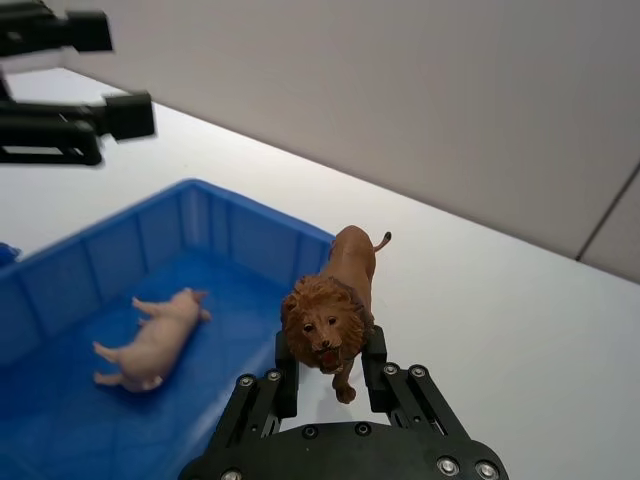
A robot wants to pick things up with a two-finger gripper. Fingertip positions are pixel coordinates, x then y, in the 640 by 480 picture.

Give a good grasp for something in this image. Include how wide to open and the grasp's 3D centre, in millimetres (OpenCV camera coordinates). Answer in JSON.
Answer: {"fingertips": [[119, 316], [198, 368]], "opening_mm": 81, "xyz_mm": [-121, 75, 294]}

